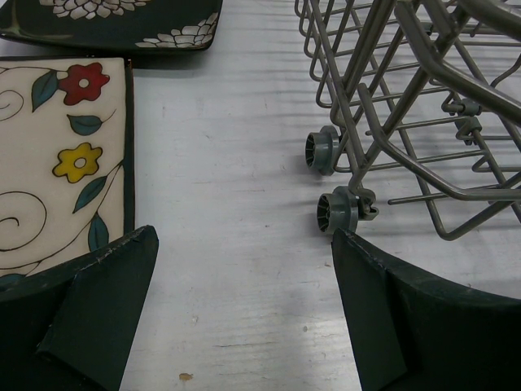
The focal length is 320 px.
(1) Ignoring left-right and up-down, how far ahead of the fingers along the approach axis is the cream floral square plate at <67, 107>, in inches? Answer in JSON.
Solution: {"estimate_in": 5.0}
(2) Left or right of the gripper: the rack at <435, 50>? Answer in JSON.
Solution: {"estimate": "right"}
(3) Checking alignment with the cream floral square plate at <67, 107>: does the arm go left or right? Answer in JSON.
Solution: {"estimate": "left"}
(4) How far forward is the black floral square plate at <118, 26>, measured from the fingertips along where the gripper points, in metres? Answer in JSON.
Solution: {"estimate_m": 0.242}
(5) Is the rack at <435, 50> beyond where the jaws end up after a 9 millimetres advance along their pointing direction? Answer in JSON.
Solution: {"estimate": true}
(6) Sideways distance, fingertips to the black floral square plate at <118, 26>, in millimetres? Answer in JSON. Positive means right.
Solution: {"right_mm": -129}
